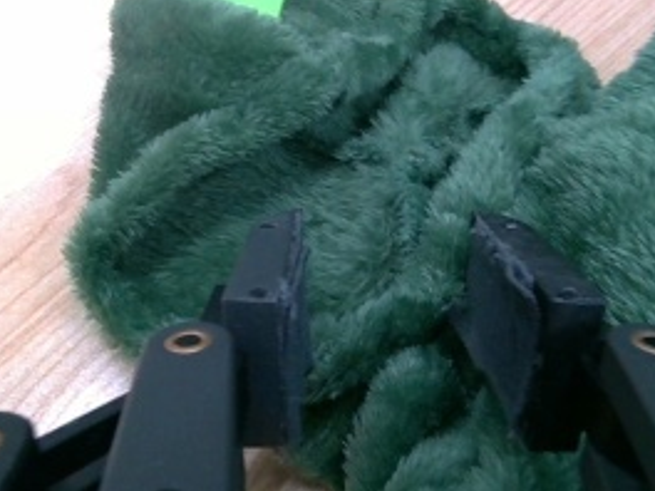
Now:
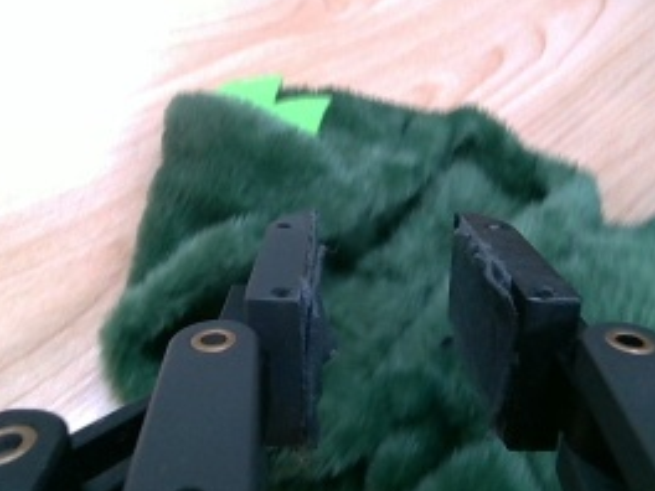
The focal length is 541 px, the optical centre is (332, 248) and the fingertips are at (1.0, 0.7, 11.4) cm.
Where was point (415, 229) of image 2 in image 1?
[396, 110]
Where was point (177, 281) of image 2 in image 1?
[142, 187]
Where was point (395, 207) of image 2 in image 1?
[372, 90]
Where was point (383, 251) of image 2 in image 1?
[362, 138]
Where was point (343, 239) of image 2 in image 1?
[318, 128]
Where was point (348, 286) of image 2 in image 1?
[325, 177]
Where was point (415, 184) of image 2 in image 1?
[392, 66]
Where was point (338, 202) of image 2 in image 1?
[308, 85]
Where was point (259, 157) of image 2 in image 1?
[217, 47]
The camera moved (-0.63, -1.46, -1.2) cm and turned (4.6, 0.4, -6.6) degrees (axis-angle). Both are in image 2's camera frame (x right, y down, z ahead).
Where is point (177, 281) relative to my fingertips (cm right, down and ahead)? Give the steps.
Match in image 1: (142, 187)
Lens distortion: small
Without the rotation = (142, 187) rotated by (-4.6, -0.4, 6.6) degrees = (145, 209)
Disparity in y = 209 - 281 = -72 px
Pixels from centre = 209 - 248 = -39 px
Depth = (focal length · move down - pixels from centre · move ahead) / disparity = (541 · (-1.46) - (-39) · (-1.2)) / (-72) = (-789.86 - 46.8) / (-72) = -836.66 / (-72) = 11.6 cm
Right of the camera = (x - centre x) · depth / focal length = (177 - 332) · 11.6 / 541 = -3.3 cm
Down from the camera = (y - centre y) · depth / focal length = (281 - 248) · 11.6 / 541 = 0.7 cm
From the fingertips = (right, down, depth) - fingertips = (-3.3, 0.7, 11.6) - (1.0, 0.7, 11.4) = (-4.3, 0.0, 0.2) cm
Between the fingers? maybe
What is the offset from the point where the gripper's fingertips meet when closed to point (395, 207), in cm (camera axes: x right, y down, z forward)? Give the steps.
Match in image 1: (372, 90)
Lens distortion: small
Without the rotation = (372, 90) rotated by (-4.6, -0.4, 6.6) degrees = (383, 141)
Disparity in y = 141 - 207 = -66 px
Pixels from centre = 141 - 248 = -107 px
Depth = (focal length · move down - pixels from centre · move ahead) / disparity = (541 · (-1.46) - (-107) · (-1.2)) / (-66) = (-789.86 - 128.4) / (-66) = -918.26 / (-66) = 13.9 cm
Right of the camera = (x - centre x) · depth / focal length = (395 - 332) · 13.9 / 541 = 1.6 cm
Down from the camera = (y - centre y) · depth / focal length = (207 - 248) · 13.9 / 541 = -1.1 cm
From the fingertips = (right, down, depth) - fingertips = (1.6, -1.1, 13.9) - (1.0, 0.7, 11.4) = (0.6, -1.8, 2.5) cm
Between the fingers? no
